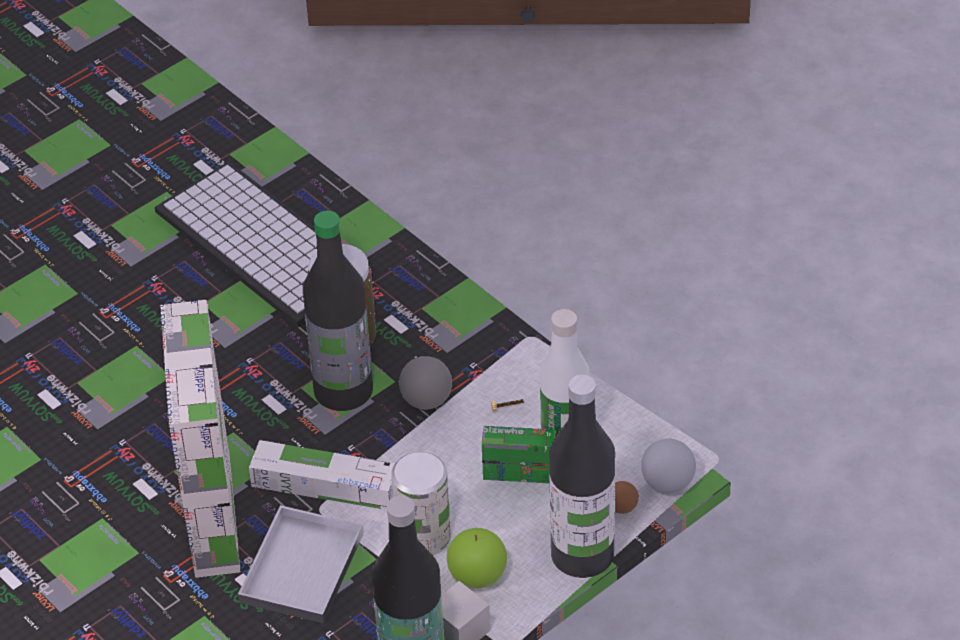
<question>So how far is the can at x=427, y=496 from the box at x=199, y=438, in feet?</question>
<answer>0.9</answer>
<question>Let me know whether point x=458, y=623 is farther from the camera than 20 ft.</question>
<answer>Nope</answer>
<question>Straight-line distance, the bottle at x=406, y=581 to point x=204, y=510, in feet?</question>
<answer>1.0</answer>
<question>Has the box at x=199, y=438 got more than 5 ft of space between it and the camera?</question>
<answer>Yep</answer>
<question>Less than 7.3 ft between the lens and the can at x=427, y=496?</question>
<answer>Nope</answer>
